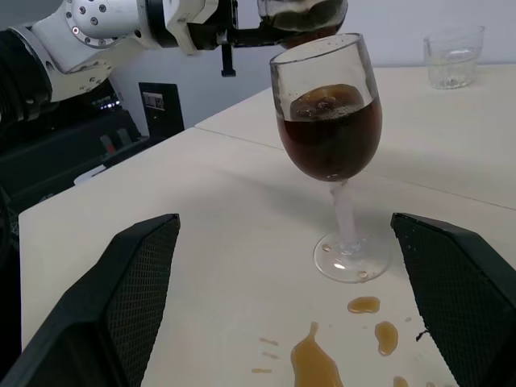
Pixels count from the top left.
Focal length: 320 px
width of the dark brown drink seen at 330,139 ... 6.4 centimetres
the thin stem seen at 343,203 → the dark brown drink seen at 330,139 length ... 6.4 centimetres
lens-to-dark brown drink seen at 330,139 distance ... 19.4 centimetres
